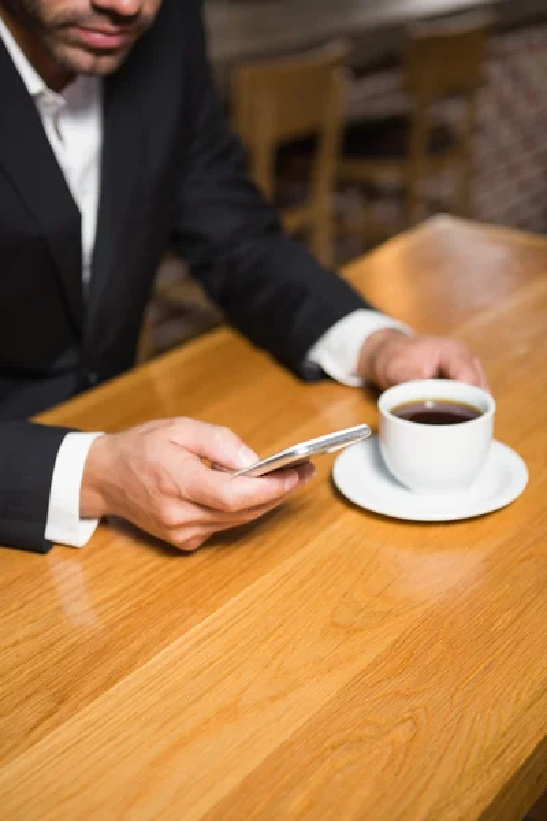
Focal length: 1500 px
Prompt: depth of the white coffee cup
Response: From the lens, the white coffee cup is about 114.9 cm away.

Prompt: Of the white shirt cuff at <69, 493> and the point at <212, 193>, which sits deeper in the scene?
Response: Between the white shirt cuff at <69, 493> and the point at <212, 193>, the one lying at greater depth is the point at <212, 193>.

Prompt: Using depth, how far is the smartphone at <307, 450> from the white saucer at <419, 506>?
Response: As the crow flies, the smartphone at <307, 450> to the white saucer at <419, 506> is 15.2 cm.

